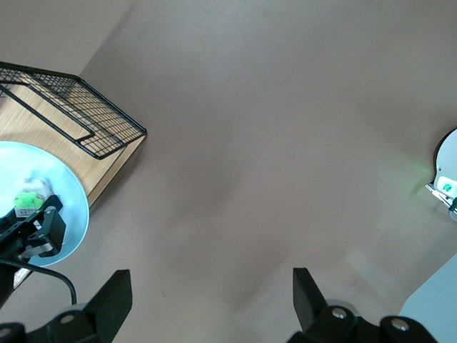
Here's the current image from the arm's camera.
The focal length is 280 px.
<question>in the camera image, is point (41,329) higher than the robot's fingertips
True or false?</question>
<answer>False</answer>
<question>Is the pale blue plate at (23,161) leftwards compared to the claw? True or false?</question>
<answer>True</answer>
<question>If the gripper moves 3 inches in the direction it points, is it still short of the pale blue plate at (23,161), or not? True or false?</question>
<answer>True</answer>
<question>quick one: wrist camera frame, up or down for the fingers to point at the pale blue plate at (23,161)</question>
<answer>Up</answer>
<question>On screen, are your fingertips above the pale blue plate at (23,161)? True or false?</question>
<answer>False</answer>
